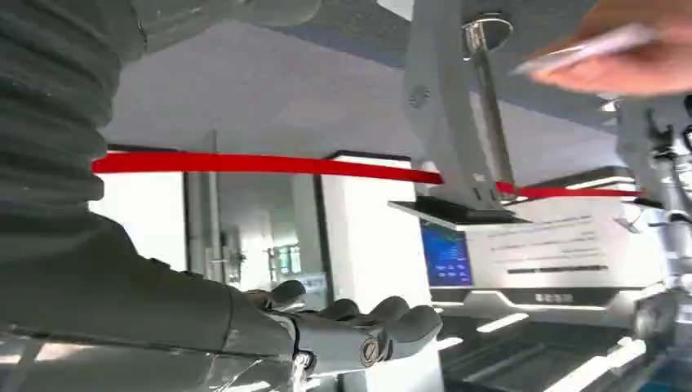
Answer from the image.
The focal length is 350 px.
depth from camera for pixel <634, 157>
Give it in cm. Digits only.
235
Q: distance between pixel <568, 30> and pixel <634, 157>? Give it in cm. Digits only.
98
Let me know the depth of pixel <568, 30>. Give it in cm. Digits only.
208
